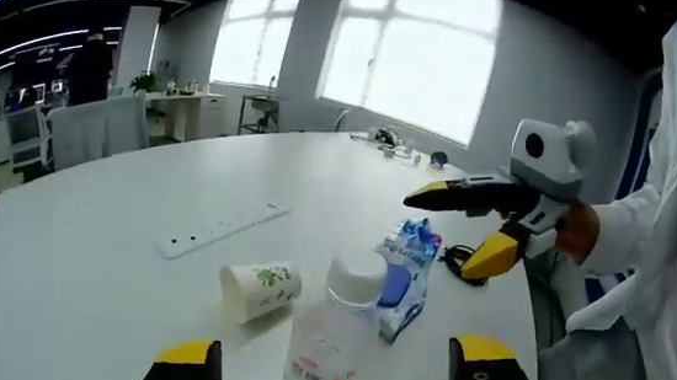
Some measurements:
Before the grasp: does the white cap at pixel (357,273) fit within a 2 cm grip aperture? No.
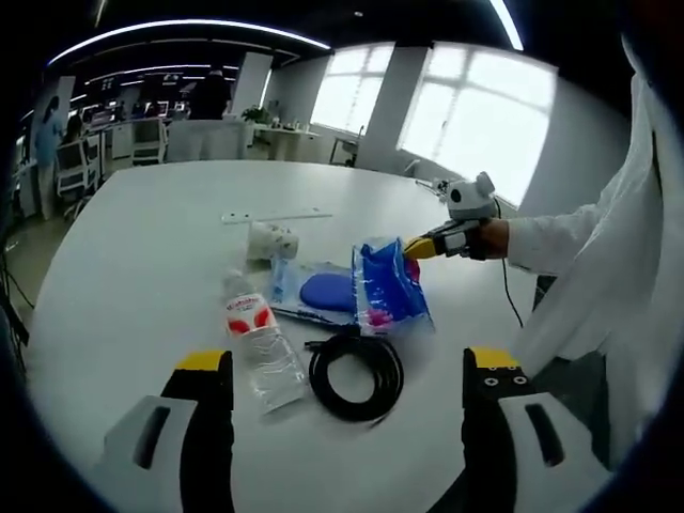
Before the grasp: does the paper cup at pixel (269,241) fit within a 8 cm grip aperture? Yes.
